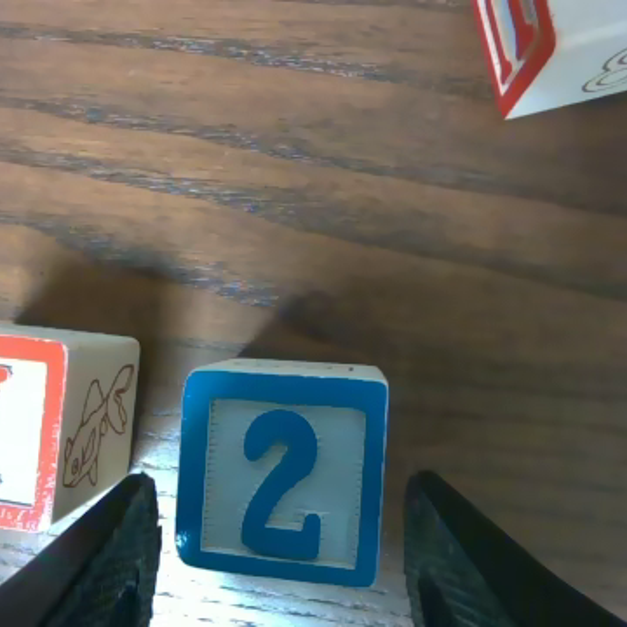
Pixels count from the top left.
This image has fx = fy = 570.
<question>If the block @ <13, 394> and the cube @ <579, 51> traded places in a tray, with the block @ <13, 394> moving to where the cube @ <579, 51> is, which way in the image would the block @ <13, 394> move, right or left?</question>
<answer>Right.</answer>
<question>If the image is turned a quarter turn clockwise, does the block @ <13, 394> end up lower or higher than the cube @ <579, 51>?</question>
<answer>Higher.</answer>
